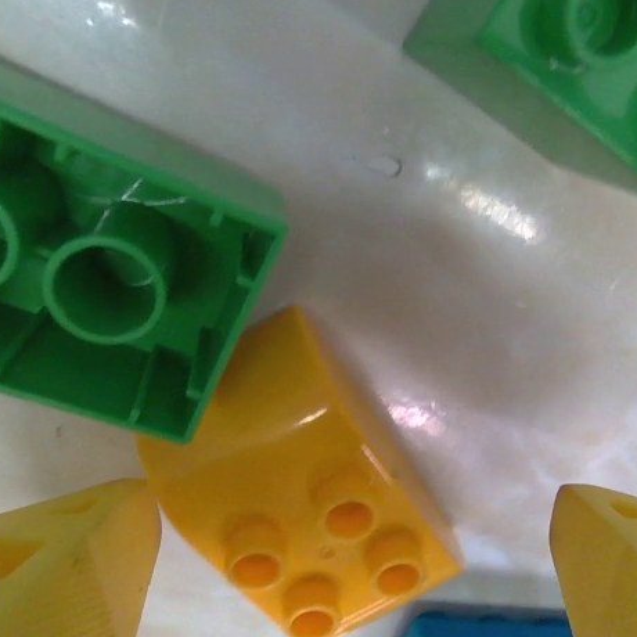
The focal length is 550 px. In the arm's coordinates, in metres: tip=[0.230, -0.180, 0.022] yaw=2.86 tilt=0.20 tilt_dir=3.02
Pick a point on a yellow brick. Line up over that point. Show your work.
Yellow brick: pixel (297, 492)
Spot straight below the gripper: (355, 509)
Error right in the image ≈ -0.011 m
Error up in the image ≈ 0.012 m
Image right, in the arm's axes = (cos(yaw), sin(yaw)) = (cos(2.86), sin(2.86)) = (-0.961, 0.278)
Image up, in the arm's axes = (-sin(yaw), cos(yaw)) = (-0.278, -0.961)
Move = error right × image right + error up × image up = -0.011 × (-0.961, 0.278) + 0.012 × (-0.278, -0.961) = (0.007, -0.015) m
New position = tip + move = (0.230, -0.180) + (0.007, -0.015) = (0.237, -0.195) m
Length of the move = √(0.007² + (-0.015)²) = 0.017 m
Lined up already (within 0.02 m)? 0.017 < 0.02, so yes
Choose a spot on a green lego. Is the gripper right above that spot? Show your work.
Green lego: pixel (143, 306)
Spot straight below the gripper: (355, 509)
Error right in the image ≈ -0.028 m
Error up in the image ≈ 0.044 m
Image right, in the arm's axes = (cos(yaw), sin(yaw)) = (cos(2.86), sin(2.86)) = (-0.961, 0.278)
Image up, in the arm's axes = (-sin(yaw), cos(yaw)) = (-0.278, -0.961)
Move = error right × image right + error up × image up = -0.028 × (-0.961, 0.278) + 0.044 × (-0.278, -0.961) = (0.015, -0.050) m
New position = tip + move = (0.230, -0.180) + (0.015, -0.050) = (0.245, -0.230) m
Length of the move = √(0.015² + (-0.050)²) = 0.052 m
Lined up (within 0.02 m)? 0.052 ≥ 0.02, so no
